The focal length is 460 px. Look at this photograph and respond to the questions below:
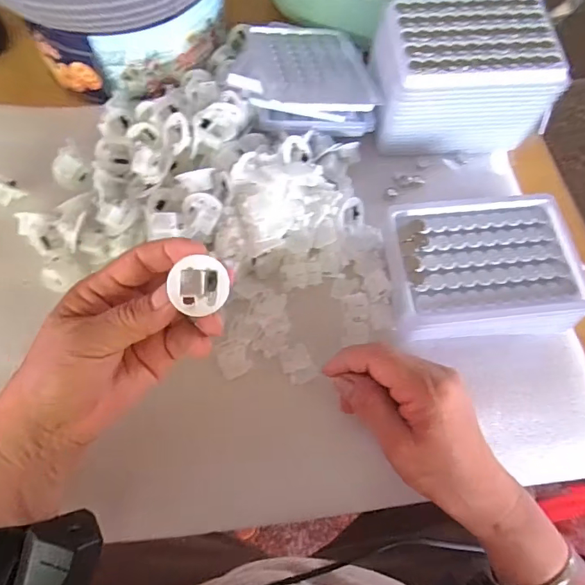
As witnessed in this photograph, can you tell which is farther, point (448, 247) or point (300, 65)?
point (300, 65)

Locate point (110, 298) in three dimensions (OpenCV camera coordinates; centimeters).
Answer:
(-10.2, 0.4, 25.9)

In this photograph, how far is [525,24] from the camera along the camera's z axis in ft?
1.159

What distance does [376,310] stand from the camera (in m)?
0.348

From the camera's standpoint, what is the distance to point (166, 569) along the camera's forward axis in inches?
16.57

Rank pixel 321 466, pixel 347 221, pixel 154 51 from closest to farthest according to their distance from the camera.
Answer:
pixel 321 466, pixel 347 221, pixel 154 51

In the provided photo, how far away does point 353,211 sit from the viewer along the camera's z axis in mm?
368

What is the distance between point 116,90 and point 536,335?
0.420 metres

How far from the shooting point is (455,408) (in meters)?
0.264

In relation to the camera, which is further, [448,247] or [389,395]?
[448,247]

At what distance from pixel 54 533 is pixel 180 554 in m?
0.231

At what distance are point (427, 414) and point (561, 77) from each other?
275mm

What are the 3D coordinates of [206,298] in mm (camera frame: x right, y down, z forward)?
(-48, 4, 255)

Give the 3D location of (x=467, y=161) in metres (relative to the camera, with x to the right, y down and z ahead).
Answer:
(0.157, -0.117, 0.408)

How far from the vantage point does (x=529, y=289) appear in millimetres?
315

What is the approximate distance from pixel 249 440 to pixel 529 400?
0.670 feet

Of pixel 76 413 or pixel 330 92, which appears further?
pixel 330 92

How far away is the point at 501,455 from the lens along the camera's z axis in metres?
0.317

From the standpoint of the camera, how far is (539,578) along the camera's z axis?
258 mm

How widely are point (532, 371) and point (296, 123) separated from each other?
0.899ft

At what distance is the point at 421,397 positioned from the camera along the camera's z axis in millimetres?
261

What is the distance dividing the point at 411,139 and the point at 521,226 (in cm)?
11.6

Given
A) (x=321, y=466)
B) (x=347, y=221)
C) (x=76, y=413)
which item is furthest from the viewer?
(x=347, y=221)
